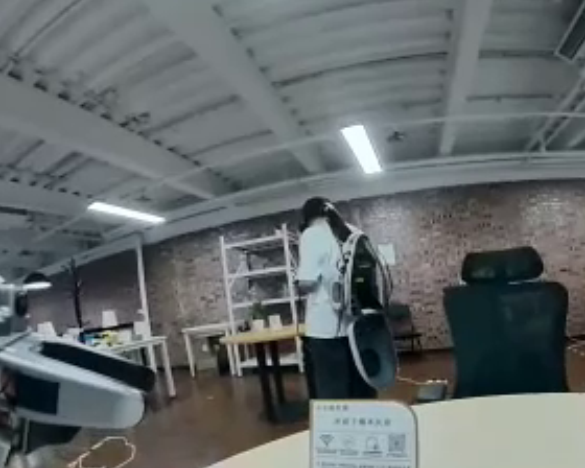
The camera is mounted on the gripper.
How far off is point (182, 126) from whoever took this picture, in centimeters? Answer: 335.9
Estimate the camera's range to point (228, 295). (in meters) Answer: 4.216
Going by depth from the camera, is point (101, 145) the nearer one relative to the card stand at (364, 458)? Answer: no
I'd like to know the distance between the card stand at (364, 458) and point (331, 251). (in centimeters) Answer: 142.0
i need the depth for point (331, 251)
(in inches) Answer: 65.3
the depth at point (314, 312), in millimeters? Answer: 1649
